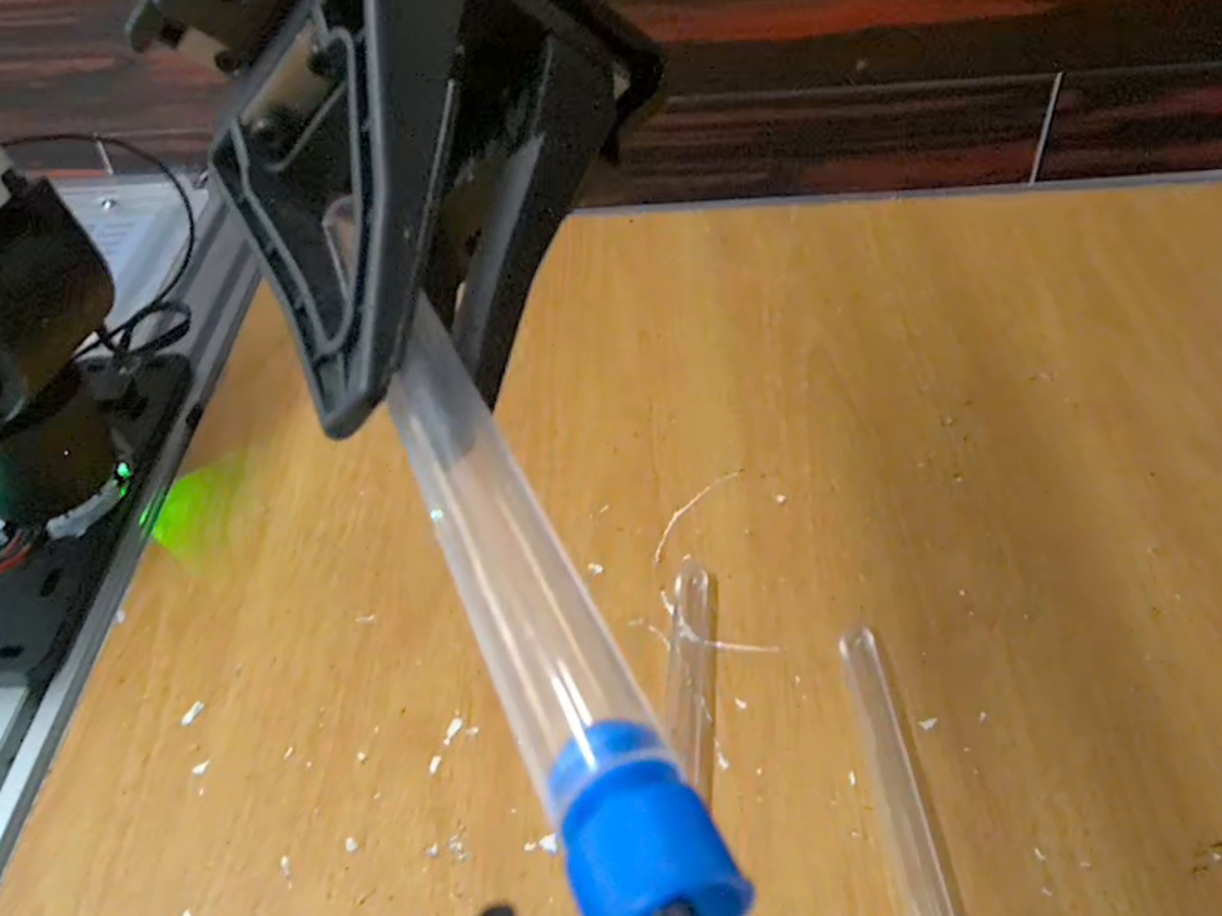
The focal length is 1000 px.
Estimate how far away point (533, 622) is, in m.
0.123
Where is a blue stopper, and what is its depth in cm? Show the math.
Location: (636, 842)
Endpoints: (567, 876), (707, 810)
Size in the image = √((707 - 567)² + (876 - 810)²) = 155 px
Physical size ≈ 1.5 cm
Distance = focal length × physical size / size in the image = 1000 × 1.5 / 155 = 9.7 cm
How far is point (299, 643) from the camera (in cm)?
44.0
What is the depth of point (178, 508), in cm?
50.9
